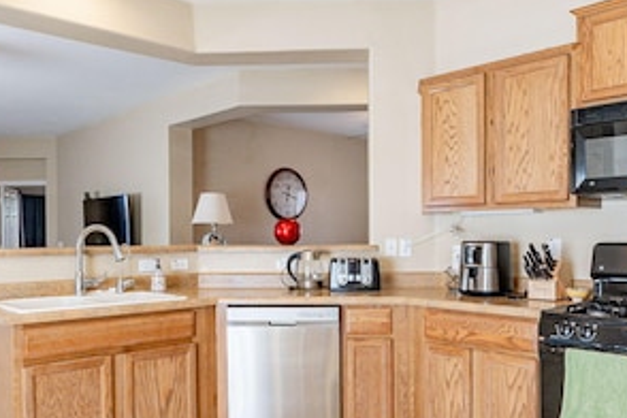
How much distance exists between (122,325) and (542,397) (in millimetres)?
1883

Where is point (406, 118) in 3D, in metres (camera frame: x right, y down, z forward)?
(0.54, -0.52, 3.71)

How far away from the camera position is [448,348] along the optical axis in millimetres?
2999

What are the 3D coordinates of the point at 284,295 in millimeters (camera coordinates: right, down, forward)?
(-157, 474, 3357)

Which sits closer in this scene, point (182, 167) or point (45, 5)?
point (45, 5)

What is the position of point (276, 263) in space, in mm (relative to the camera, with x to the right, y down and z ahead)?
(-229, 340, 3799)

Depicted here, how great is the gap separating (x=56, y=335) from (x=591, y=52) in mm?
2620

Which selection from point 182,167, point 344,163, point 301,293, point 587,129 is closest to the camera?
point 587,129

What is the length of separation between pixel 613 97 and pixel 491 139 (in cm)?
63

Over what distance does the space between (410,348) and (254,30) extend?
203 cm

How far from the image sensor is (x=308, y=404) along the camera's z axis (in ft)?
10.4

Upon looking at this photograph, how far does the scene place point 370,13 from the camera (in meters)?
3.75

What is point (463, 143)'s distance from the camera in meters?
3.27

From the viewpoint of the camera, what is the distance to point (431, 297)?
10.5ft

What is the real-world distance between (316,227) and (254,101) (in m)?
2.52

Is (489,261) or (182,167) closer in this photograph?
(489,261)

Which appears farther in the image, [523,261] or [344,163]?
[344,163]

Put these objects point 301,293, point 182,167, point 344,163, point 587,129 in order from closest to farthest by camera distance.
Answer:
point 587,129 → point 301,293 → point 182,167 → point 344,163

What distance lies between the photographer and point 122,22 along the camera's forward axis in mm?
3433

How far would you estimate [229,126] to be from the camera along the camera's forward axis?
22.5 ft

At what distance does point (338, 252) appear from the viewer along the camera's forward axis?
369cm

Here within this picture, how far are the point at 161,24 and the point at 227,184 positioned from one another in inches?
129

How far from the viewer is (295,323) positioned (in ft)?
10.4
